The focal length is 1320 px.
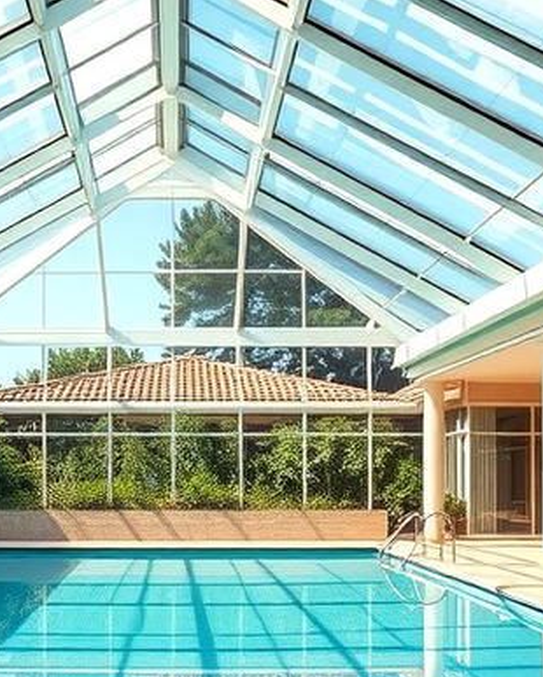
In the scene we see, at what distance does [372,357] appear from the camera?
24789 mm

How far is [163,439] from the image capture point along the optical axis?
23.8 meters

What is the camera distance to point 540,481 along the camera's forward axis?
25.0 m

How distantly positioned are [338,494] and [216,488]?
226 centimetres

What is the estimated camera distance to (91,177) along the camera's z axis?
2098 centimetres

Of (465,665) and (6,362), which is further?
(6,362)

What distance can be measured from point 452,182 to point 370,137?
1.07 m

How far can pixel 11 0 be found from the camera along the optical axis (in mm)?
11854

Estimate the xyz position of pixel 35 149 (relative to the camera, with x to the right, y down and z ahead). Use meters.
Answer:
(-3.08, -2.47, 16.97)

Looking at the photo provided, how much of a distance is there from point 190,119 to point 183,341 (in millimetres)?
6016

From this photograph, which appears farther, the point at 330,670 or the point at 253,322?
the point at 253,322

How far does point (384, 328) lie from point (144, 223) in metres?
4.84

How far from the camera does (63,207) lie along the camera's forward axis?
860 inches

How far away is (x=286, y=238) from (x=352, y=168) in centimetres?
752

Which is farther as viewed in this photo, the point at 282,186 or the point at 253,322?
the point at 253,322

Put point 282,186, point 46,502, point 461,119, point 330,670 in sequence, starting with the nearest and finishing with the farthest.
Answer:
point 330,670 < point 461,119 < point 282,186 < point 46,502

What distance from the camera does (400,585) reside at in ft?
52.8

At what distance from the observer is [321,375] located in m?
24.9

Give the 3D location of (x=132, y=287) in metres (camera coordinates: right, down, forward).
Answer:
(-2.58, -0.94, 24.24)

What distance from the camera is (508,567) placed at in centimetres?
1670

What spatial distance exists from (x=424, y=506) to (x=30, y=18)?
12.9m

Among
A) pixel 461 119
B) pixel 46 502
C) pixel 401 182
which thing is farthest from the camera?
pixel 46 502

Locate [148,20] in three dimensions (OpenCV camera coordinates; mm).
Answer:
(-1391, -3592, 14688)
